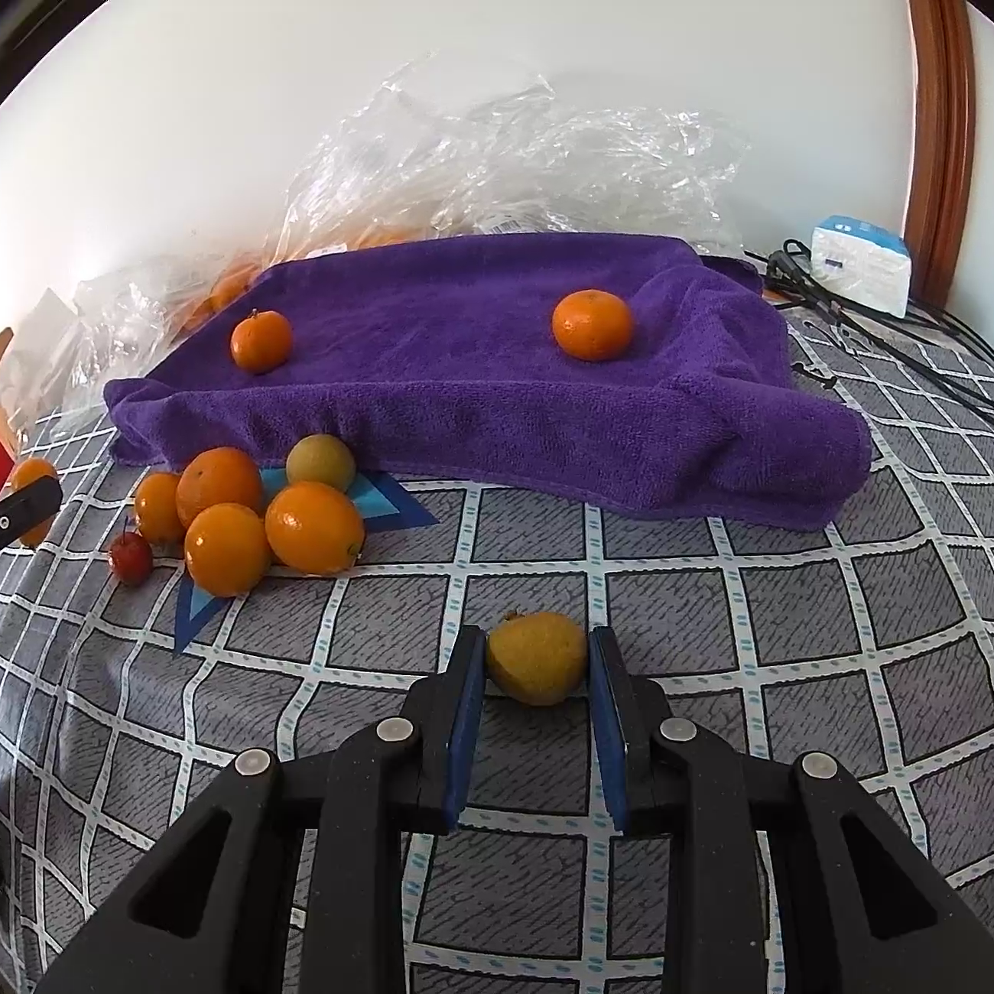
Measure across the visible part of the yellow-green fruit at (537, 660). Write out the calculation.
True size: about 2.3 cm
Edge pixels: (537, 613), (537, 705)
Size in the image = 705 - 613 = 92 px
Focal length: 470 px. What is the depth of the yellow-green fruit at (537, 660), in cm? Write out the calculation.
Distance = focal length * true size / size in the image = 470 * 2.3 / 92 = 11.8 cm
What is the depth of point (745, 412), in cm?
13.0
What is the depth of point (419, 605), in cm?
14.0
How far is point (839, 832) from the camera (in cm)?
4.8
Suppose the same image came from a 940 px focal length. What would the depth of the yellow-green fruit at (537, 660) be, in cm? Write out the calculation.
Distance = focal length * true size / size in the image = 940 * 2.3 / 92 = 23.5 cm
